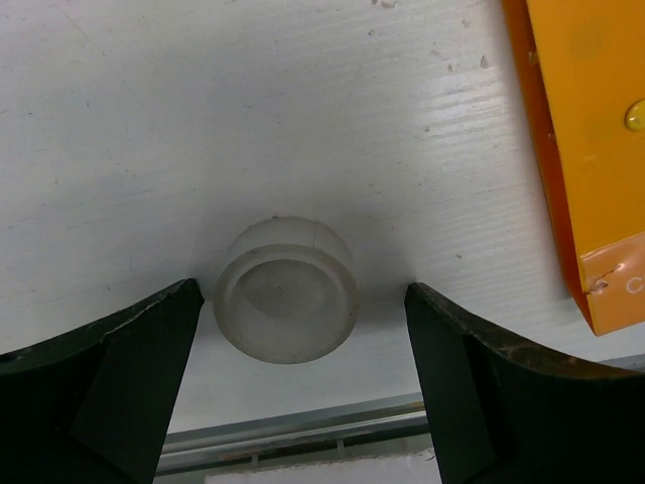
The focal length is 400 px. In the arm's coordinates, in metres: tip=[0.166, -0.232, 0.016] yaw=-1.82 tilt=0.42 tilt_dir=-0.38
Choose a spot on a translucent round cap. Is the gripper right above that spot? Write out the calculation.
Translucent round cap: at (284, 305)
Spot straight below the gripper: (300, 289)
Gap right in the picture ≈ -0.007 m
Gap up in the picture ≈ -0.007 m
Picture right, in the arm's axes = (cos(yaw), sin(yaw)) = (cos(-1.82), sin(-1.82)) = (-0.247, -0.969)
Picture up, in the arm's axes = (-sin(yaw), cos(yaw)) = (0.969, -0.247)
Move = gap right × picture right + gap up × picture up = -0.007 × (-0.247, -0.969) + (-0.007) × (0.969, -0.247) = (-0.005, 0.009) m
Target = tip + move = (0.166, -0.232) + (-0.005, 0.009) = (0.161, -0.223) m
Length of the move = √((-0.005)² + 0.009²) = 0.010 m
Lined up (within 0.02 m)? 0.010 < 0.02, so yes
